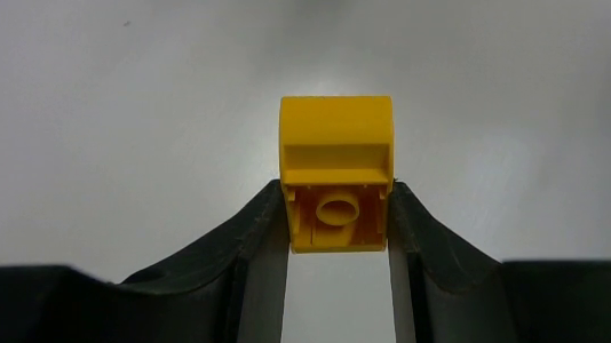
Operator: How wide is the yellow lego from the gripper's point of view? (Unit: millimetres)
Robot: Looks like 31 mm.
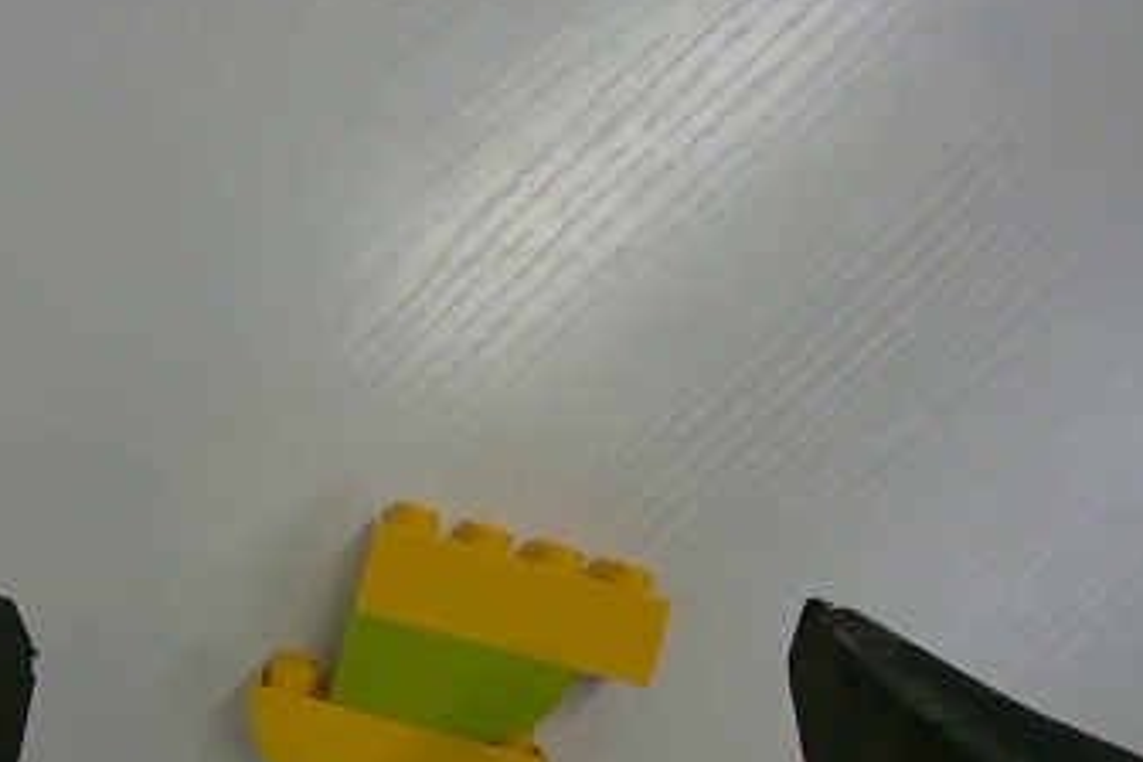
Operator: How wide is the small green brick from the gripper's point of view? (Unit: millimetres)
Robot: Looks like 19 mm.
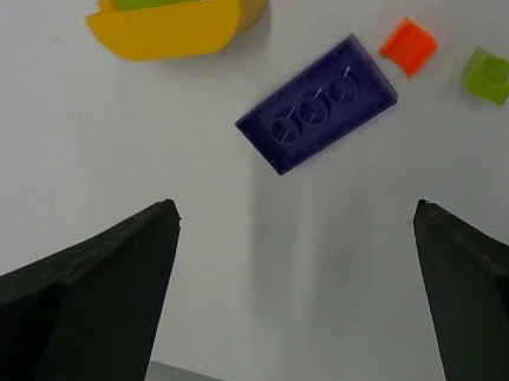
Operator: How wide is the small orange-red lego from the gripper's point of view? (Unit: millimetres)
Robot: Looks like 16 mm.
